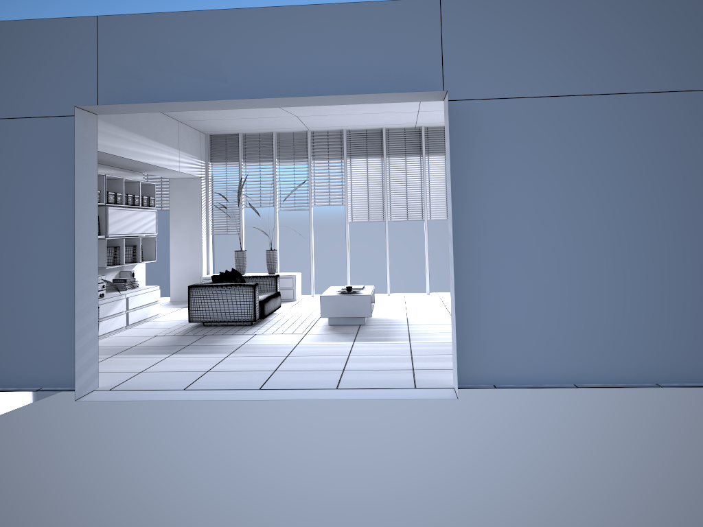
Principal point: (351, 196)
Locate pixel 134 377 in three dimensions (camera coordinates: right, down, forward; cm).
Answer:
(-186, 156, 519)

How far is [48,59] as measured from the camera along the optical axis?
199 inches

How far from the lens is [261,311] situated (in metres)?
7.93

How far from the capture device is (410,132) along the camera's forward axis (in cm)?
1112

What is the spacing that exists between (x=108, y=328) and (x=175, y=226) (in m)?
3.77

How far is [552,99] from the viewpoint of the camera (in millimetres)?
4726

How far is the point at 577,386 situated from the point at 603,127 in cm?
199

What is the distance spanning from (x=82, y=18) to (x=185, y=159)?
17.1ft

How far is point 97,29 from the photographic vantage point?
504 centimetres

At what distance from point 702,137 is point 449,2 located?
2209mm

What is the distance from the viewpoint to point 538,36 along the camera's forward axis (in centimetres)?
476

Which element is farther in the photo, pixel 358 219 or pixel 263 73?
pixel 358 219

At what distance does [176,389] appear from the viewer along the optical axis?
4.77 meters

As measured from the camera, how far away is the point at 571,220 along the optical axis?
4.67 metres

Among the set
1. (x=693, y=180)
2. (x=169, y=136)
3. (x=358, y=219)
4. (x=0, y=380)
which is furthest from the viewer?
(x=358, y=219)

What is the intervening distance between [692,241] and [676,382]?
1.07 m

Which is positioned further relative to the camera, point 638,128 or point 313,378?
point 313,378

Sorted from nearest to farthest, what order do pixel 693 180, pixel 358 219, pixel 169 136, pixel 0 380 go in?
pixel 693 180 < pixel 0 380 < pixel 169 136 < pixel 358 219

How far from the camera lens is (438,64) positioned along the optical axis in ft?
15.8

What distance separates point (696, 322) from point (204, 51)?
439cm

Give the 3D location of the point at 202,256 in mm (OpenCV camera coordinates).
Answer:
(-2682, 1084, 10920)

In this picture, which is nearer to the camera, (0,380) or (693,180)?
(693,180)

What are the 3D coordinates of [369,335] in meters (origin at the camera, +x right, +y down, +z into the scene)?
(0.21, 1.59, 6.91)
